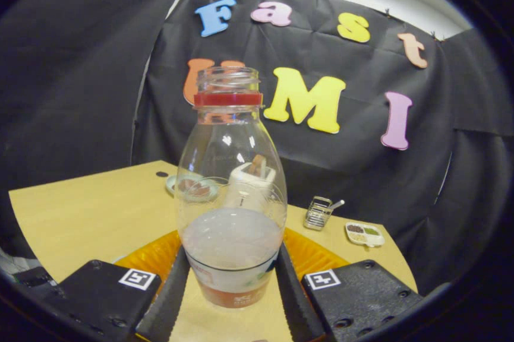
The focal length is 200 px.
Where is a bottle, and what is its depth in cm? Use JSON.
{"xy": [230, 189], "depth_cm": 8.7}
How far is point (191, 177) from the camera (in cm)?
9.3
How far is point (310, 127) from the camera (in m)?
0.792
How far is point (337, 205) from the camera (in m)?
0.515
